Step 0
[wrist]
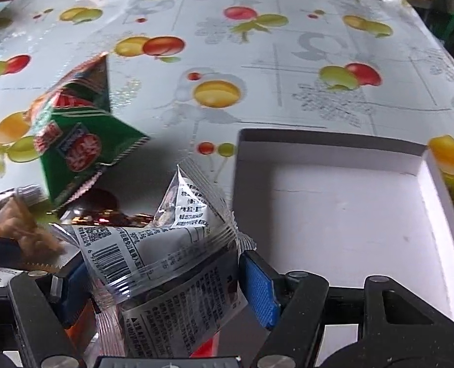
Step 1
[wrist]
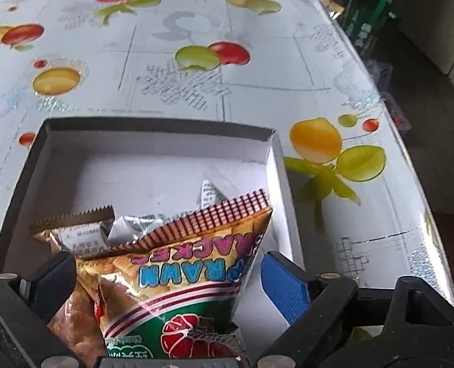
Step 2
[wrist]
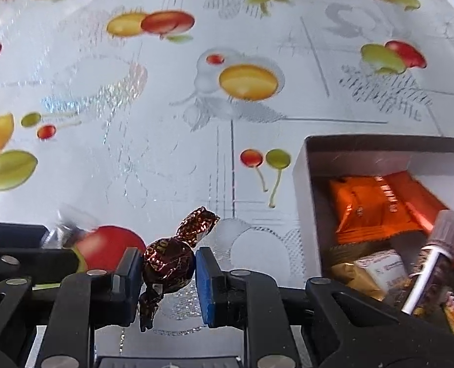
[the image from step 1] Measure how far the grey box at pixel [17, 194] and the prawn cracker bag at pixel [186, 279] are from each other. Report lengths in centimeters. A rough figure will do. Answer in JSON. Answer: {"result_cm": 16}
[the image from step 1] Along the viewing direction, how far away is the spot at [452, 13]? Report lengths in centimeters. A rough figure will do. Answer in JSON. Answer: {"result_cm": 186}
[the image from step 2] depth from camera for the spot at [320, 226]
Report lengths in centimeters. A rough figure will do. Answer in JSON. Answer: {"result_cm": 22}
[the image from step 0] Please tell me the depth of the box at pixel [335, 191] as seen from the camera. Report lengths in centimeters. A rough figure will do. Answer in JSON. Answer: {"result_cm": 33}
